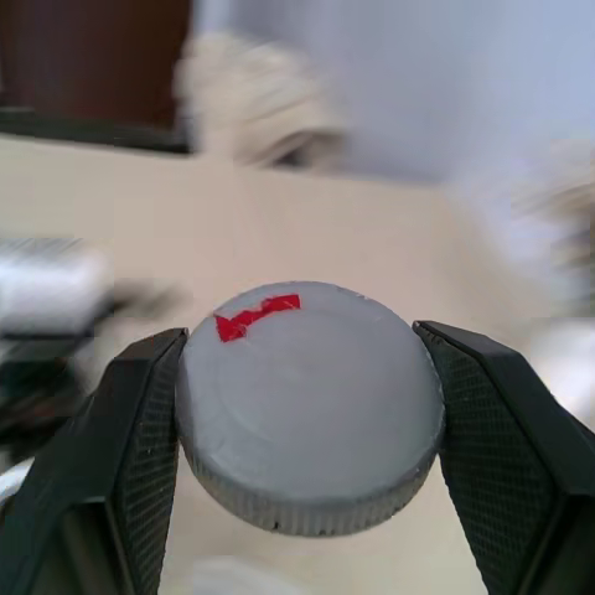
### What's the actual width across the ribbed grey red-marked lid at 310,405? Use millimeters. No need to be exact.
Maybe 45 millimeters.

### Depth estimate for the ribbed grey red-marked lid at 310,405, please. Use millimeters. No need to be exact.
Looks like 80 millimeters.

